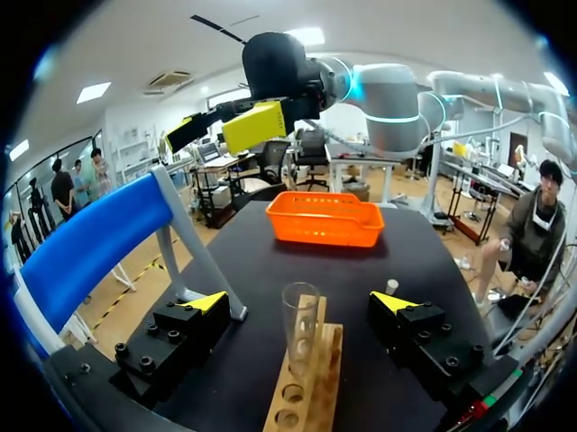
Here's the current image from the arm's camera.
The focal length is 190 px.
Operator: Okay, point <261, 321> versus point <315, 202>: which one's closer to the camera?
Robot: point <261, 321>
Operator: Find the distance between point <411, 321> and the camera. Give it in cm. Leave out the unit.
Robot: 6.1
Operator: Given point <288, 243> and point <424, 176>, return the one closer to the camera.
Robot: point <288, 243>
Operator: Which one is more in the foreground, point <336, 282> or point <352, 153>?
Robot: point <336, 282>
